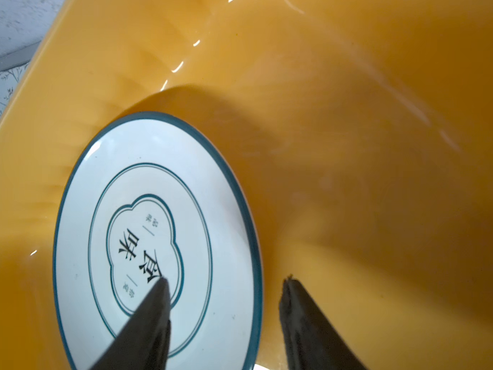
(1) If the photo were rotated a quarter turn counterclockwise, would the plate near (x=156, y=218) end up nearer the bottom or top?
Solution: bottom
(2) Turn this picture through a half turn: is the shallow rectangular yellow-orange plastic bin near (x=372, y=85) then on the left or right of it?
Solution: left
